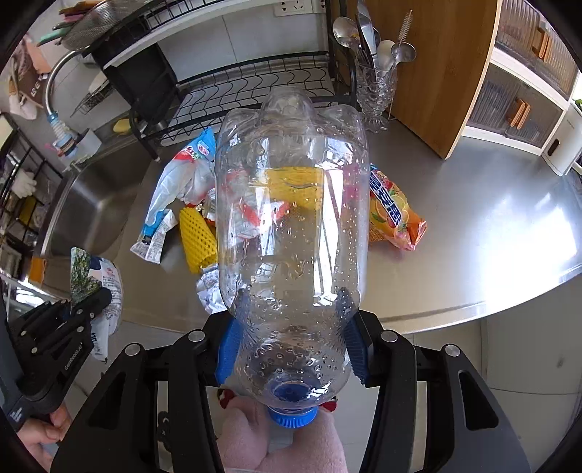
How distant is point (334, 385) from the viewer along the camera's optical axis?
0.090 meters

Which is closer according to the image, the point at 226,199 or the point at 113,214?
the point at 226,199

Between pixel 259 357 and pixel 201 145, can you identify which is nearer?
pixel 259 357

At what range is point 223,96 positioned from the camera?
0.399 metres

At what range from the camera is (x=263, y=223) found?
87mm

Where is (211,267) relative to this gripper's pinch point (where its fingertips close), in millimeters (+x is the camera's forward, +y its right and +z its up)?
(120, -93, 4)

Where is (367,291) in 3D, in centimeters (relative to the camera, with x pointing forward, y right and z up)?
(23.6, 8.6, -5.8)

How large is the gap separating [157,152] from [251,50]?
327 mm

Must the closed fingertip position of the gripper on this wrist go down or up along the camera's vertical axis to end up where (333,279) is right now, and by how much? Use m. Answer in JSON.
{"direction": "up", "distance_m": 0.020}

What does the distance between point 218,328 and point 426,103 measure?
0.398m

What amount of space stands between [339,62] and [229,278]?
0.497 m

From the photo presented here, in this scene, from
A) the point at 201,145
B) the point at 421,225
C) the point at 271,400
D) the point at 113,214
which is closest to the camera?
the point at 271,400

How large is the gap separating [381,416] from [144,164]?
783 millimetres

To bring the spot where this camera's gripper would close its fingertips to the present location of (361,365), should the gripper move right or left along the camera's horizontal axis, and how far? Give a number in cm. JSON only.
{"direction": "right", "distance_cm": 2.6}

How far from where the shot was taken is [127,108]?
0.485 m

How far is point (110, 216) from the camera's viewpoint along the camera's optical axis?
0.669 metres

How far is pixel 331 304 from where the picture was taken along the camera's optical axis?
0.298ft

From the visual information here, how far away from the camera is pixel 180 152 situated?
279 millimetres

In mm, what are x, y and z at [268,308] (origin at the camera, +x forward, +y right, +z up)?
(89, -9, -29)

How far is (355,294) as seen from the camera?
9.6 centimetres

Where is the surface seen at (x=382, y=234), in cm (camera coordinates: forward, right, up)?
(25.6, 11.2, 0.6)

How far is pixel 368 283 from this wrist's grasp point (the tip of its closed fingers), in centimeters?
14.1

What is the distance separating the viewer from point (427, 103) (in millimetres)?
258

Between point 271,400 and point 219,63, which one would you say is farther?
point 219,63

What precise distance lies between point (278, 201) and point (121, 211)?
870 millimetres

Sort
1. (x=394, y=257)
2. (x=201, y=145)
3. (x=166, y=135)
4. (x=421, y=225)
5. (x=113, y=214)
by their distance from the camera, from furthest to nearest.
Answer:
(x=113, y=214), (x=166, y=135), (x=201, y=145), (x=394, y=257), (x=421, y=225)

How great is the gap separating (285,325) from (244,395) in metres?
1.039
